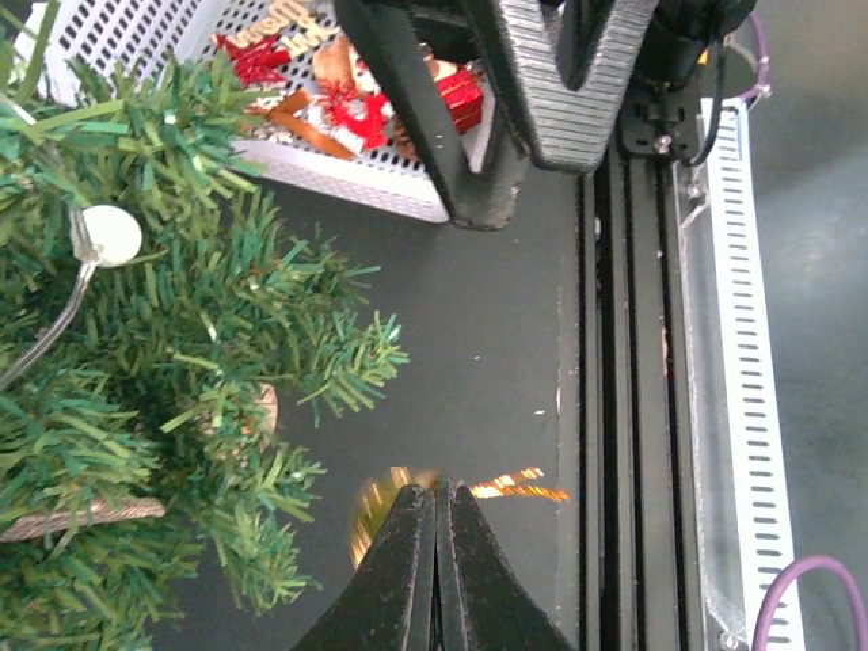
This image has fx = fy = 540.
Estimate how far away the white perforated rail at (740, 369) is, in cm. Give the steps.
Physical span ≈ 3.9 cm
Edge pixels: (724, 371), (771, 366)
Span in the image = √((771 - 724)² + (371 - 366)²) = 47 px
Depth = focal length · physical span / span in the image = 540 · 3.9 / 47 = 44.8 cm
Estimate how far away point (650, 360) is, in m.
0.42
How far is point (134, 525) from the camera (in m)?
0.18
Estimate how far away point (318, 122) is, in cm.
45.6
